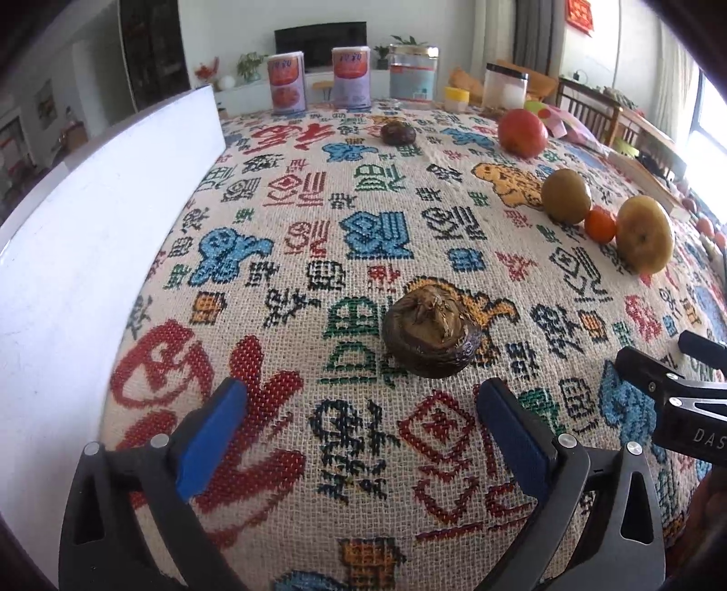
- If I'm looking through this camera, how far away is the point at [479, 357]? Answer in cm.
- about 12.1 cm
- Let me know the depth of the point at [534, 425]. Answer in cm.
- about 7.0 cm
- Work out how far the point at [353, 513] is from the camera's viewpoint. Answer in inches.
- about 3.2 in
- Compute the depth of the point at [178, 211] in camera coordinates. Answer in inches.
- about 8.1 in
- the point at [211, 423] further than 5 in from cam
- no
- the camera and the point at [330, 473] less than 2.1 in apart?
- no
